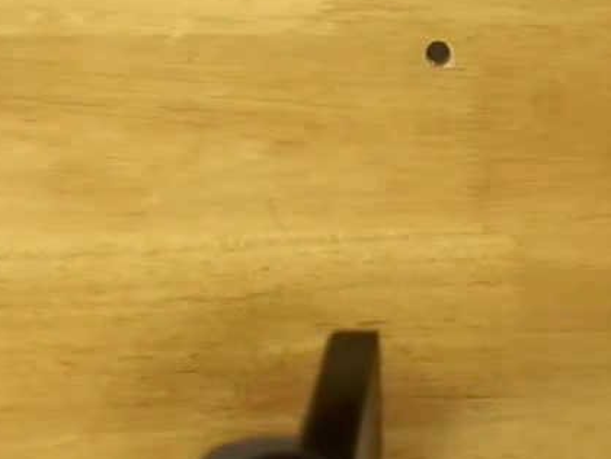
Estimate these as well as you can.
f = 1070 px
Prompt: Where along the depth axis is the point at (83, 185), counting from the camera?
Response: 43.3 cm

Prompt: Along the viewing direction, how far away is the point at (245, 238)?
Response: 43.0 cm

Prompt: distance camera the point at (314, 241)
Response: 42.7 cm

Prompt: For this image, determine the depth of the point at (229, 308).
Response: 44.0 cm

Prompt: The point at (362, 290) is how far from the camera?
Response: 43.1 cm

